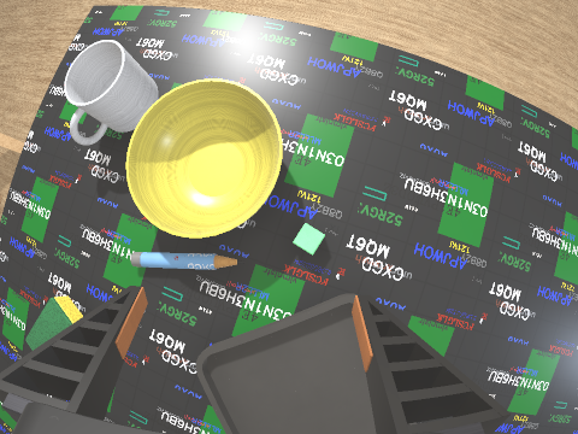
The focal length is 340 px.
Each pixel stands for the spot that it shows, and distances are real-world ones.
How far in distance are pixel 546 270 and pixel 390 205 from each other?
226 mm

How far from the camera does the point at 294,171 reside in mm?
369

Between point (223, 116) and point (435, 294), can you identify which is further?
point (223, 116)

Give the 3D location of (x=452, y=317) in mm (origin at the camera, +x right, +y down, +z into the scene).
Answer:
(184, 112, 336)

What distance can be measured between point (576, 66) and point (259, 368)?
6.974 ft

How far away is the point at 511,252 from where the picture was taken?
13.28 inches

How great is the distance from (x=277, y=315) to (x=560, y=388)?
0.404 metres

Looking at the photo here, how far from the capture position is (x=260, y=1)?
4.663 ft

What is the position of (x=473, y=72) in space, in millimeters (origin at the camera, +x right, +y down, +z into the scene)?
(861, -663, 1294)

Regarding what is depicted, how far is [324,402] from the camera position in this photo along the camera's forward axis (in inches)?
13.12

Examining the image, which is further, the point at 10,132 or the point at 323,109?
the point at 10,132

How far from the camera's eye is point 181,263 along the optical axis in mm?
350

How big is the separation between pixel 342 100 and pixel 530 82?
153.5cm

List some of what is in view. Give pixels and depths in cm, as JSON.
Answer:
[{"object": "mug", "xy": [117, 99], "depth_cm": 32.3}, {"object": "cube", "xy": [308, 239], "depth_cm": 33.5}, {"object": "sponge", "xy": [53, 321], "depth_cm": 33.6}, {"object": "bowl", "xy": [204, 158], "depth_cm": 37.5}, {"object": "marker", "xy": [182, 261], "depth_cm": 35.0}, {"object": "tray", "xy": [292, 375], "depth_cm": 34.0}]

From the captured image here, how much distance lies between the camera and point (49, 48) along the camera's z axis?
1.529 m

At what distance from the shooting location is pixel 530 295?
12.94 inches

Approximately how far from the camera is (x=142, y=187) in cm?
33.6
